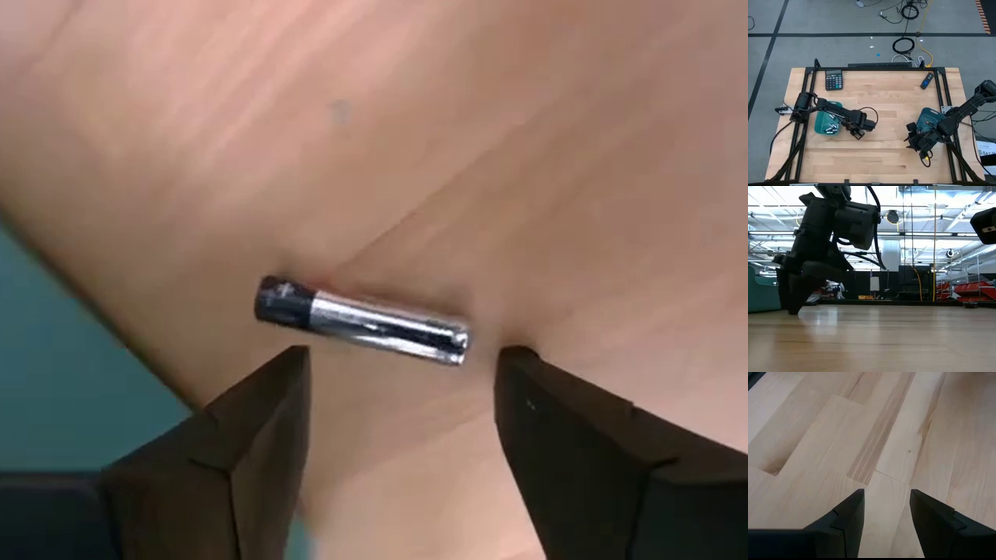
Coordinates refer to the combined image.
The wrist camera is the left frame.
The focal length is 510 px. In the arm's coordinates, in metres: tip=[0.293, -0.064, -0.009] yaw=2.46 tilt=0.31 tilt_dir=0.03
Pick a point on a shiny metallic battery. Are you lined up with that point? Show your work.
Shiny metallic battery: pixel (363, 321)
Where the gripper would land: (403, 367)
Offset right in the image: about -0.007 m
Offset up in the image: about 0.015 m
Image right, in the arm's axes = (cos(yaw), sin(yaw)) = (cos(2.46), sin(2.46)) = (-0.777, 0.630)
Image up, in the arm's axes = (-sin(yaw), cos(yaw)) = (-0.630, -0.777)
Move = offset right * image right + offset up * image up = -0.007 * (-0.777, 0.630) + 0.015 * (-0.630, -0.777) = (-0.004, -0.016) m
Goal = tip + move = (0.293, -0.064) + (-0.004, -0.016) = (0.289, -0.080) m
Distance to move = sqrt((-0.004)^2 + (-0.016)^2) = 0.016 m
Lined up (within 0.02 m)? 0.016 < 0.02, so yes
